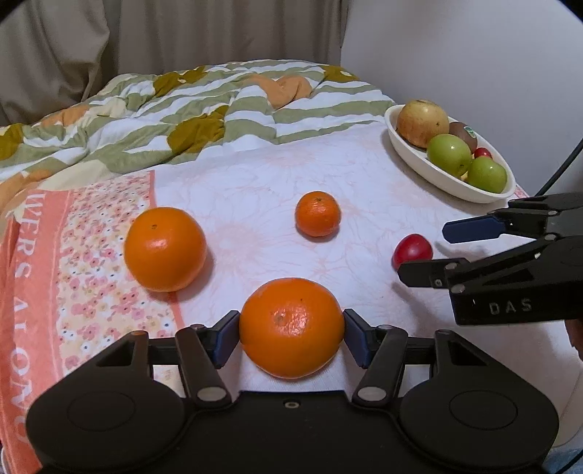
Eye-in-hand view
Tell me how far into the scene the point at [144, 293] sits, measured from the camera. No need to be exact. Use a full sentence. -> In camera coordinates, the point at [144, 293] has a depth of 18 cm.
Of the point at [127, 261] and the point at [103, 279], is the latter farther from the camera? -> Yep
distance camera the point at [144, 248]
No need to be exact. Use a full sentence. -> The picture puts the point at [144, 248] at a depth of 15 cm.
What distance separates the point at [159, 404] from the camera? No need to be exact. Use a full sentence. -> In camera coordinates, the point at [159, 404] has a depth of 5 cm.
